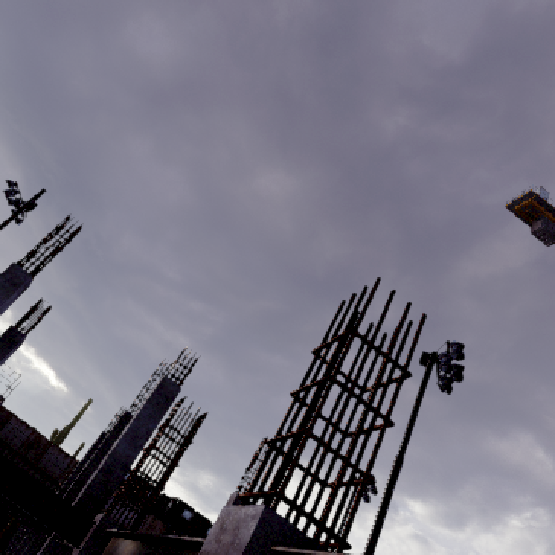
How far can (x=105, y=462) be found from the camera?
11.2m

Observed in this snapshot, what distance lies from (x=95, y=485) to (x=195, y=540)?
29.2 feet

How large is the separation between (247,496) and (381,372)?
1191 mm

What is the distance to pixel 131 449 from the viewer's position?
1160 centimetres

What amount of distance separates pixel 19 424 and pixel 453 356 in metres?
33.8

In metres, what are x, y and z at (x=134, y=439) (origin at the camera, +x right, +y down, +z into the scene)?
(-3.60, 4.06, 11.73)

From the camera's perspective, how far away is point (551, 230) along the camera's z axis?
56.4 meters

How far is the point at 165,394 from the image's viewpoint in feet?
41.3

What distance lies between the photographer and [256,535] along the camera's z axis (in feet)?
8.08

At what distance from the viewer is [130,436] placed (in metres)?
11.7

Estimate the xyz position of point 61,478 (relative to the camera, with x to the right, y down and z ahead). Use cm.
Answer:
(-1781, 1651, 3777)

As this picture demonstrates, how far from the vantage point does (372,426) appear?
3336mm

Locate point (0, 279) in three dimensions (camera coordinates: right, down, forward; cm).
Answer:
(-717, 8, 1172)

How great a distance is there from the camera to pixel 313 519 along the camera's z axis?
2.68 metres

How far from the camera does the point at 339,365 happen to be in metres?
3.24
